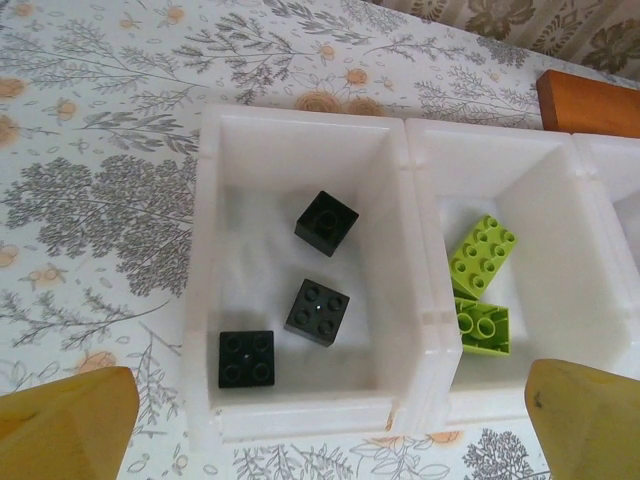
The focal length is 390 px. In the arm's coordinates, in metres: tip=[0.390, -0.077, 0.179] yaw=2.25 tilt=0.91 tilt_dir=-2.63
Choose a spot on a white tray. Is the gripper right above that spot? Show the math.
White tray: at (420, 320)
Going straight down, the gripper lands at: (282, 405)
Gap right in the picture ≈ 0.064 m
Gap up in the picture ≈ 0.038 m
Picture right, in the arm's axes = (cos(yaw), sin(yaw)) = (cos(2.25), sin(2.25)) = (-0.628, 0.778)
Picture up, in the arm's axes = (-sin(yaw), cos(yaw)) = (-0.778, -0.628)
Move = gap right · picture right + gap up · picture up = 0.064 · (-0.628, 0.778) + 0.038 · (-0.778, -0.628) = (-0.070, 0.026) m
New position = tip + move = (0.390, -0.077) + (-0.070, 0.026) = (0.320, -0.051) m
Length of the move = √((-0.070)² + 0.026²) = 0.075 m
Lined up (within 0.02 m)? 0.075 ≥ 0.02, so no
